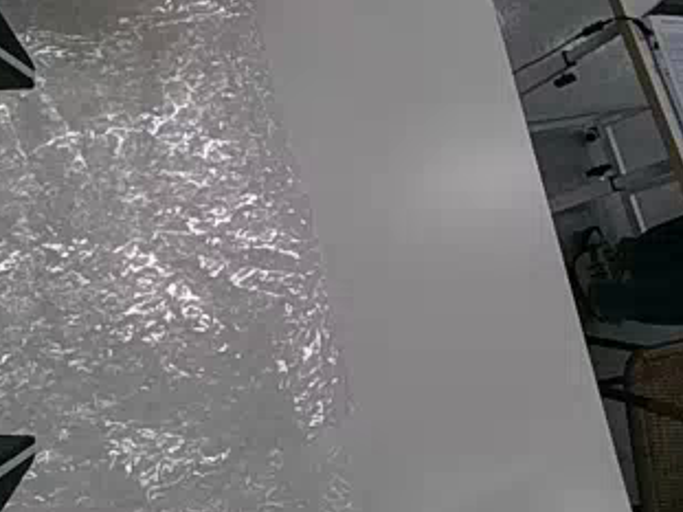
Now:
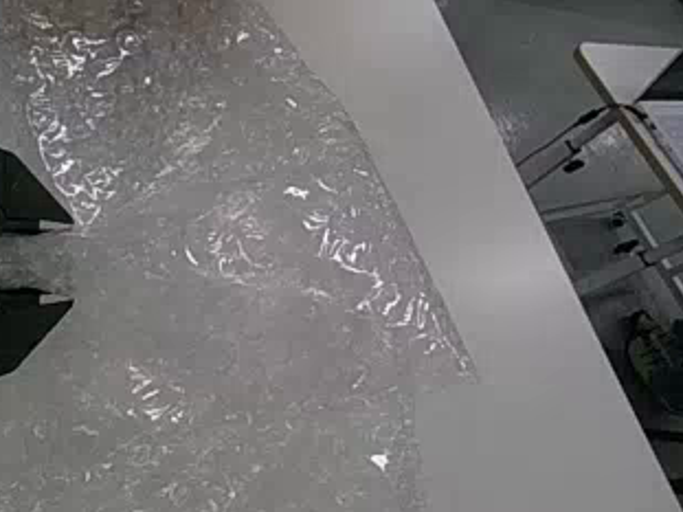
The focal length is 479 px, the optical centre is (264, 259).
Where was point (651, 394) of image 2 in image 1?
[586, 304]
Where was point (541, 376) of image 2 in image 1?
[509, 317]
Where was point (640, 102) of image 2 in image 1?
[649, 16]
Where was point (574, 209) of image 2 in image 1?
[553, 123]
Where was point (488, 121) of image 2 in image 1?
[497, 37]
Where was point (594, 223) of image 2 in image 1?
[567, 135]
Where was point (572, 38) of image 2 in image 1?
out of view
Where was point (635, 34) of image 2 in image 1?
out of view
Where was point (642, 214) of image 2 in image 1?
[615, 131]
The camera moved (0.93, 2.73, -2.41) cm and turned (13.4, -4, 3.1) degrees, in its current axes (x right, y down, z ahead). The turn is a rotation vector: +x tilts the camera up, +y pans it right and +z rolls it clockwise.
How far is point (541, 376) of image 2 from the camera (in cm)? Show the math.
In image 1: (509, 317)
Lens distortion: small
Corrected for the turn = (509, 317) rotated by (-13.4, 4, -3.1) degrees = (575, 425)
Shift in y = 425 − 376 = 49 px
Pixels from centre = 425 − 259 = 166 px
Depth = (focal length × move down − pixels from centre × move ahead) / shift = (479 × 2.73 − 166 × (-2.41)) / 49 = (1307.67 − (-400.06)) / 49 = 1707.73 / 49 = 34.9 cm
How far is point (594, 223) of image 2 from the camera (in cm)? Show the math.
In image 1: (567, 135)
Lens distortion: small
Corrected for the turn = (567, 135) rotated by (-13.4, 4, -3.1) degrees = (599, 230)
Shift in y = 230 − 223 = 7 px, too small to triangulate
Estimated depth ≈ 180.5 cm
